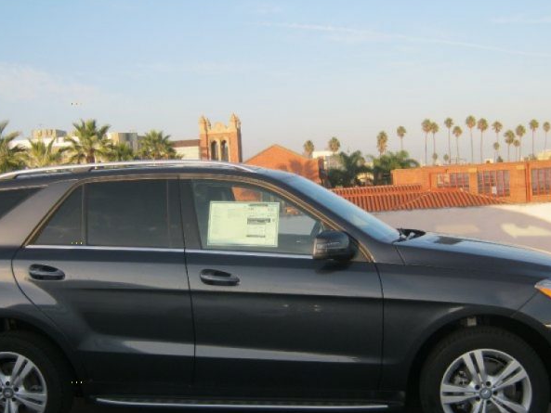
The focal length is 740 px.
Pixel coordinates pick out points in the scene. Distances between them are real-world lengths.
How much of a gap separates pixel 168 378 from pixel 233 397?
0.42 meters

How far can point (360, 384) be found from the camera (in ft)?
14.5

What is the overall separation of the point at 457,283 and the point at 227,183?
1561 mm

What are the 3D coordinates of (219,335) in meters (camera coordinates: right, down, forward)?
(-0.34, 0.78, 4.46)

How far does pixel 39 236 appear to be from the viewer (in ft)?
15.6

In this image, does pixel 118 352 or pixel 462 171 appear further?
pixel 462 171

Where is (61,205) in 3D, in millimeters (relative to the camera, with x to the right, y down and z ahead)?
(-1409, -6, 4815)

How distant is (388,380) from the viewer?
14.5 feet

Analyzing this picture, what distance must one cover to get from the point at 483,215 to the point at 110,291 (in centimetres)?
525

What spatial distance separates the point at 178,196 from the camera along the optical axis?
15.5 ft

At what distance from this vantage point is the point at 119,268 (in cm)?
455

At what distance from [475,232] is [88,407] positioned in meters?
4.88

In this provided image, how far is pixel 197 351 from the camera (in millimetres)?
4476

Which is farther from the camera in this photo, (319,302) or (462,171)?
(462,171)

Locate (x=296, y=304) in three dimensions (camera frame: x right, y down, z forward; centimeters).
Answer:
(13, 59, 440)

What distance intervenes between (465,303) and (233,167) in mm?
1686

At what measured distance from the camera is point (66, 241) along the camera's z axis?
4.74 m

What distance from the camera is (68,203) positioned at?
15.8ft

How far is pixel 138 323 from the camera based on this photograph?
4.52 metres

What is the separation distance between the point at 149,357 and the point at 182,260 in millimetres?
630
